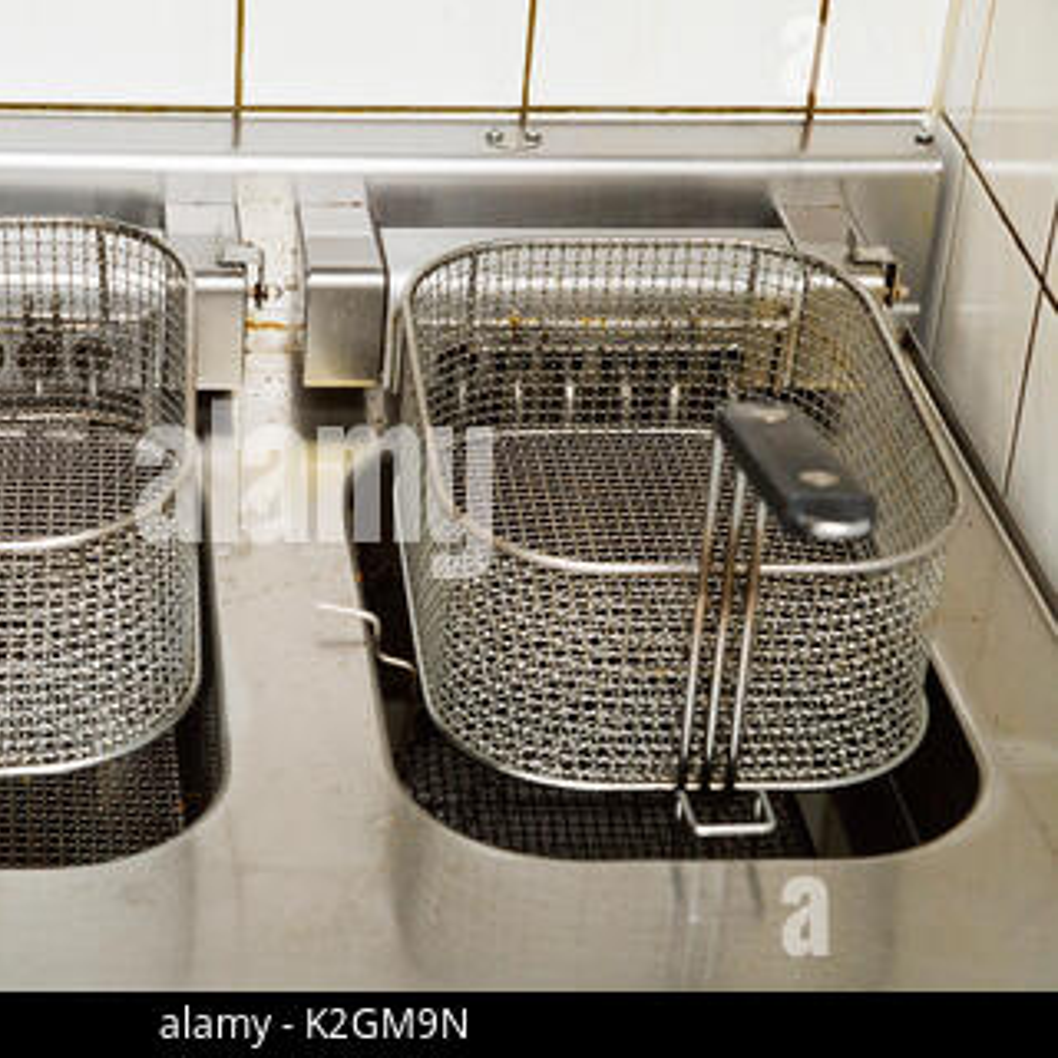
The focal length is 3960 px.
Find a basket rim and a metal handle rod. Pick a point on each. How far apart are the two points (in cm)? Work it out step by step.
Basket rim: pixel (676, 567), depth ≈ 156.0 cm
Metal handle rod: pixel (702, 610), depth ≈ 157.0 cm
Difference in the image plane ≈ 2.1 cm
Depth difference = 157.0 - 156.0 = 1.0 cm
Distance = √(difference in the image plane² + depth difference²) = √(2.1² + 1.0²) = 2.3 cm
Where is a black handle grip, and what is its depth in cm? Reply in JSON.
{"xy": [795, 471], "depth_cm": 148.8}
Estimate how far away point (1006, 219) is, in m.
1.840
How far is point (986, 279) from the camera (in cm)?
186.5
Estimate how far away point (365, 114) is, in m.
1.980
